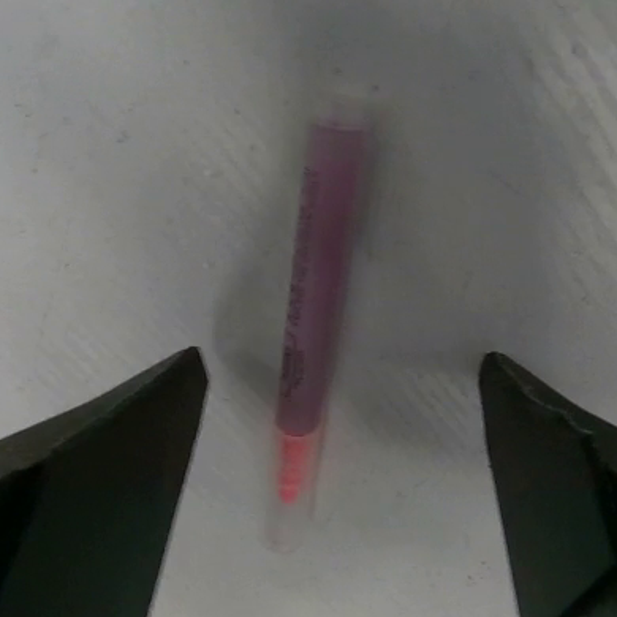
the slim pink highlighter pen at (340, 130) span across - 1.3 centimeters
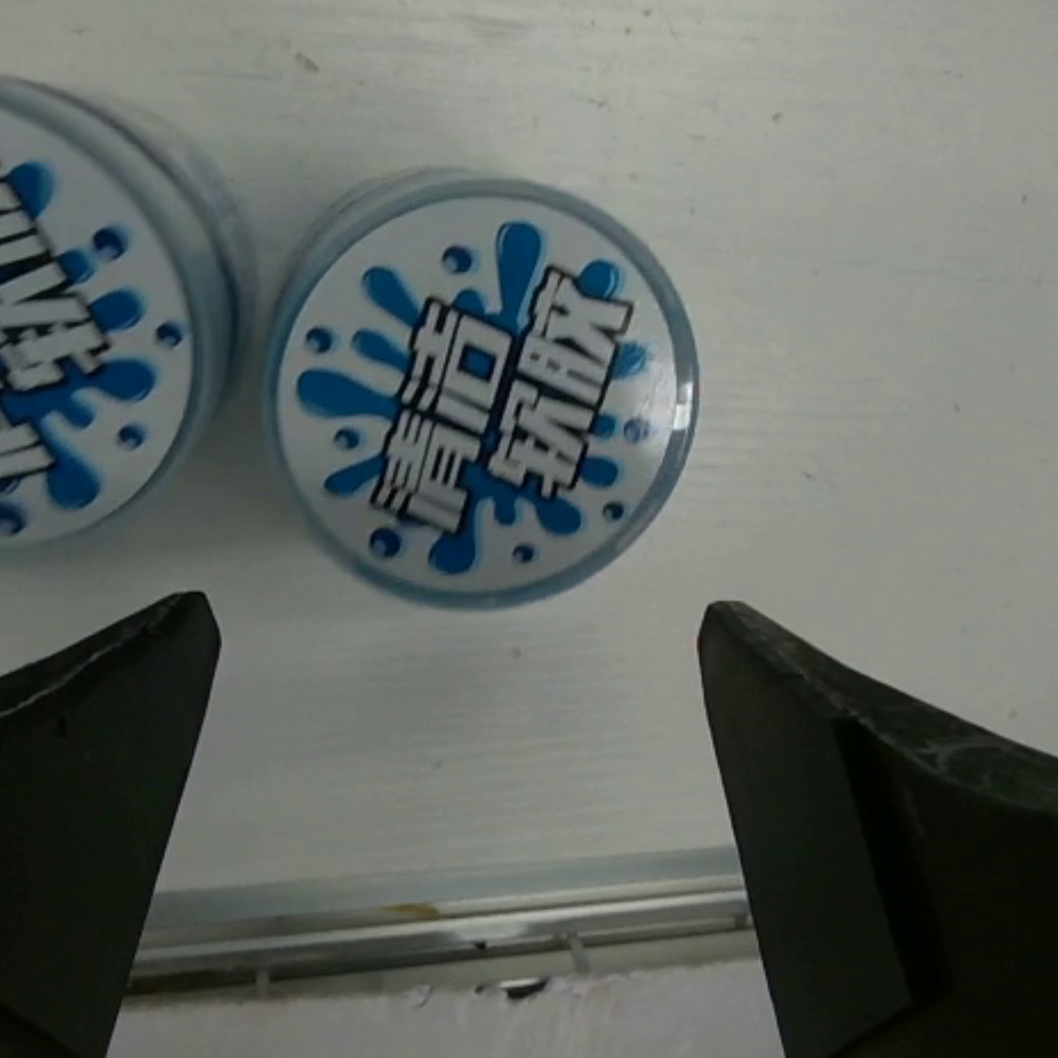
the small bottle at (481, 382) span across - 6.3 centimeters
